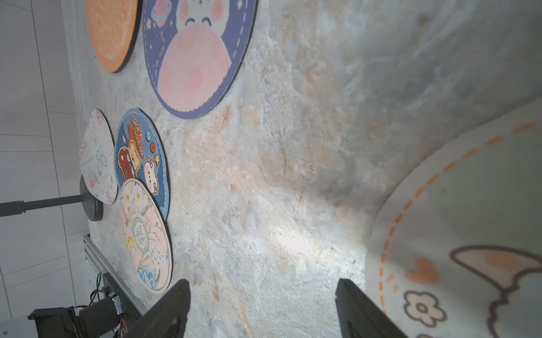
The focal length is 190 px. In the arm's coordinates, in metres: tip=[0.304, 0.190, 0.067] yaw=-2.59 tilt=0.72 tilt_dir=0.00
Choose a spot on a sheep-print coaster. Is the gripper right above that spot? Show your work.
Sheep-print coaster: pixel (196, 33)
Where the gripper would land: (309, 244)
Offset right in the picture ~ -0.118 m
Offset up in the picture ~ 0.168 m
Picture right, in the arm's axes = (cos(yaw), sin(yaw)) = (cos(-2.59), sin(-2.59)) = (-0.852, -0.524)
Picture up, in the arm's axes = (-sin(yaw), cos(yaw)) = (0.524, -0.852)
Move = offset right * picture right + offset up * picture up = -0.118 * (-0.852, -0.524) + 0.168 * (0.524, -0.852) = (0.189, -0.081) m
Goal = tip + move = (0.304, 0.190) + (0.189, -0.081) = (0.493, 0.109) m
Distance to move = sqrt(0.189**2 + (-0.081)**2) = 0.206 m
Lined up (within 0.02 m)? 0.206 >= 0.02, so no
